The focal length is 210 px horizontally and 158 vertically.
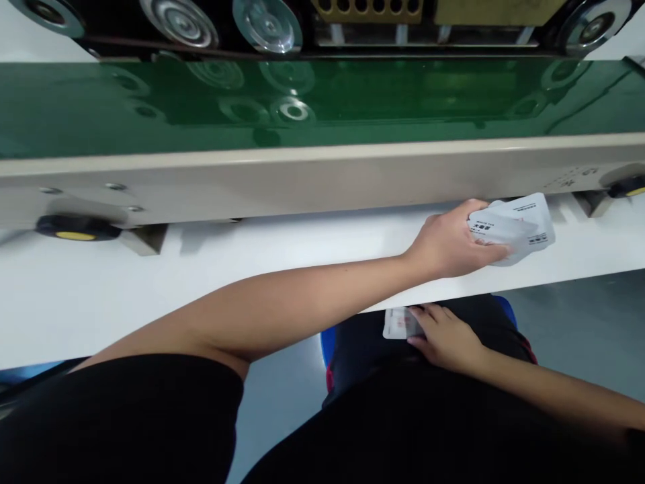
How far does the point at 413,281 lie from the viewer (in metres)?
0.19

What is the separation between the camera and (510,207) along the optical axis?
14.5 cm

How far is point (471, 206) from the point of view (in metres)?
0.17

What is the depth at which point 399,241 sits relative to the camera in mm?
261

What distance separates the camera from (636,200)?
0.18 meters

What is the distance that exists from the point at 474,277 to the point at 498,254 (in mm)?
68

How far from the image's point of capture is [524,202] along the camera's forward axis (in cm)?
13.7

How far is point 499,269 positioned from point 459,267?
9.7cm

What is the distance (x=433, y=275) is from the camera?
18.4 centimetres

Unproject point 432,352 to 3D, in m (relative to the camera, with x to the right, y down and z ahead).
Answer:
(0.152, 0.211, 0.274)

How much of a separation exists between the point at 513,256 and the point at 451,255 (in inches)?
3.74

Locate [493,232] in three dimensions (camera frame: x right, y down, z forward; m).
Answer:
(0.158, -0.012, 0.164)

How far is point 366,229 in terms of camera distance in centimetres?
27.8

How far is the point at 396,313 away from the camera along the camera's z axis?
0.34 meters

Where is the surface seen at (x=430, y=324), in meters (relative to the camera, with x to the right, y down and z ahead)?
(0.157, 0.165, 0.290)

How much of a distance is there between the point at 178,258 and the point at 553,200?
50.7 cm
